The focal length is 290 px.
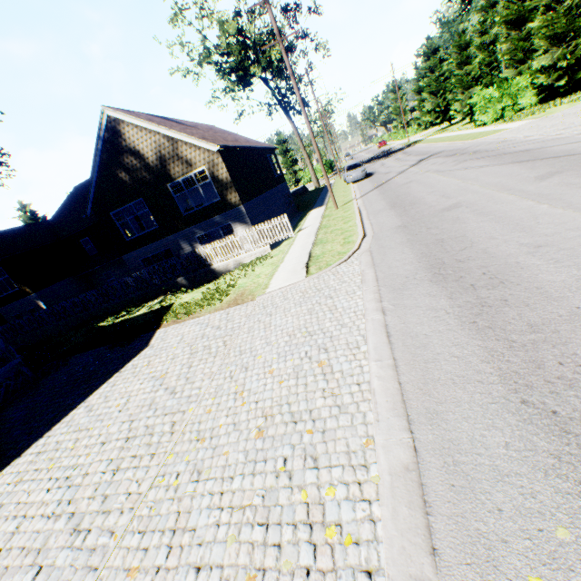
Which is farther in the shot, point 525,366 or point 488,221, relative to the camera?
point 488,221

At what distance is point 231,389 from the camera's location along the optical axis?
5355mm

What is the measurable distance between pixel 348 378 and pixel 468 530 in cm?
222

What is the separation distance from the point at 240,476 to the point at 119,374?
6216 mm

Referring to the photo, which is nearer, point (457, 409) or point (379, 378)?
point (457, 409)

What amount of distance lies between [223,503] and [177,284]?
16.5 meters

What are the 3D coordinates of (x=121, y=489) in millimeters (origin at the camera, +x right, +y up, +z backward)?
(-2479, -2918, -4254)

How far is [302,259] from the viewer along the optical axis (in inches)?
431

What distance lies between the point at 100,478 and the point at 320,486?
3.80 m

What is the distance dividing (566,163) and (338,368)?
10.6 meters

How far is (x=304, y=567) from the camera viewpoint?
2521 mm

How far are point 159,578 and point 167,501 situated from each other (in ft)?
2.85

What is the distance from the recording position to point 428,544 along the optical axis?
7.75 ft

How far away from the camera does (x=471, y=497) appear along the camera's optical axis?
2.53m

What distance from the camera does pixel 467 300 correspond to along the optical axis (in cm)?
498

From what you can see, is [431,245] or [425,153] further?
[425,153]

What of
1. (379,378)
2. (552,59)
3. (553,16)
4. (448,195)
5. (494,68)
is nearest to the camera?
(379,378)

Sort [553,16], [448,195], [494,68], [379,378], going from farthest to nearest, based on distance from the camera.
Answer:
1. [494,68]
2. [553,16]
3. [448,195]
4. [379,378]

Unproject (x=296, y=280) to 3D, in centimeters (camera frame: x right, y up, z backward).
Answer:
(18, 30, -905)

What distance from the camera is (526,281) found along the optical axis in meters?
4.82

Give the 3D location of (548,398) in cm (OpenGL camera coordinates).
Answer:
(269, -113, -302)

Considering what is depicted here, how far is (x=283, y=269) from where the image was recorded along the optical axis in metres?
10.8

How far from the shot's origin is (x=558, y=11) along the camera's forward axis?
67.8ft
